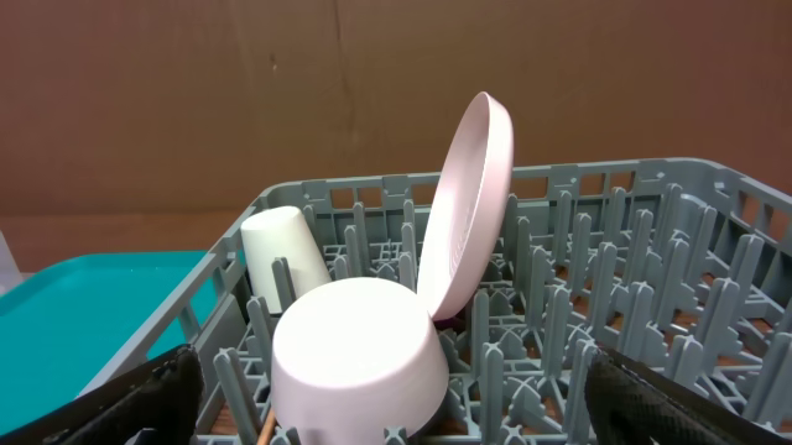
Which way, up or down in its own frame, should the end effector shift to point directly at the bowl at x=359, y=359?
down

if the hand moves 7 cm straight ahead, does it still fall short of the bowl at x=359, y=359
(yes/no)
yes

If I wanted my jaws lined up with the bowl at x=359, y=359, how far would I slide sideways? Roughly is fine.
left: 2 cm

